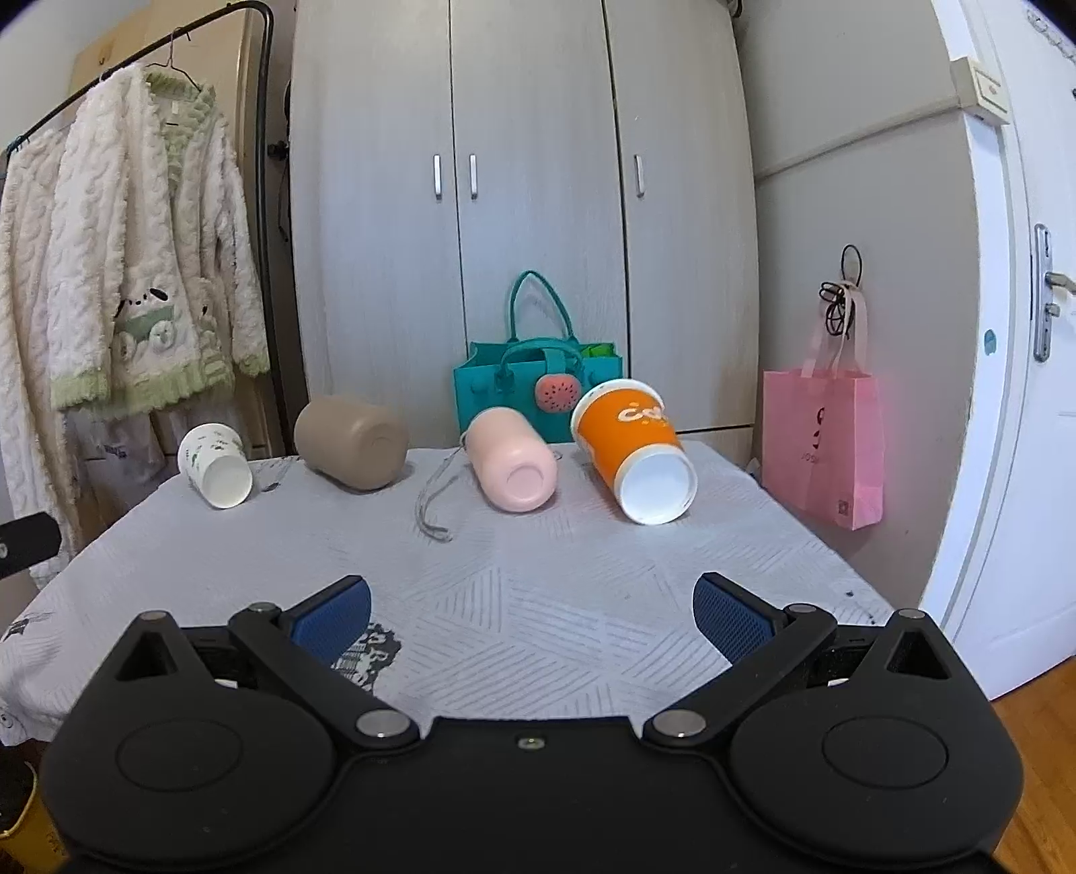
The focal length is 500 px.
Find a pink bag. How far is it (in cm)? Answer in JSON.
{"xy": [824, 441], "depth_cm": 80.0}
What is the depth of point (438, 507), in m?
0.395
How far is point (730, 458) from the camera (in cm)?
121.3
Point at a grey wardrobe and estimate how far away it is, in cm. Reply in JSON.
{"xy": [469, 144], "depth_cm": 87.2}
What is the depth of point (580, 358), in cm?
83.6
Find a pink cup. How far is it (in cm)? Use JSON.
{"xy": [513, 462], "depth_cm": 36.4}
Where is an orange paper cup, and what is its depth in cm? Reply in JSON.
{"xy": [622, 423], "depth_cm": 38.8}
